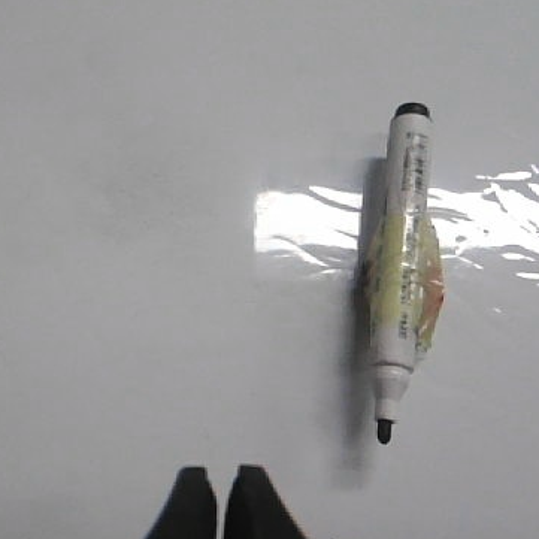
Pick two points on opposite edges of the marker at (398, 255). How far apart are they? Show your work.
True size ≈ 12.7 cm
Endpoints: (383, 442), (412, 103)
Size in pixels = √((412 - 383)² + (442 - 103)²) = 340 px
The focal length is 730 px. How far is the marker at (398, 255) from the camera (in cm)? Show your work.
Depth = focal length · true size / size in pixels = 730 · 12.7 / 340 = 27.3 cm
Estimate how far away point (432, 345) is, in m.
0.27
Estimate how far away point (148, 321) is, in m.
0.27
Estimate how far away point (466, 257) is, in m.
0.29
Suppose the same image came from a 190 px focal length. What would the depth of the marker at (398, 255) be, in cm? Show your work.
Depth = focal length · true size / size in pixels = 190 · 12.7 / 340 = 7.1 cm
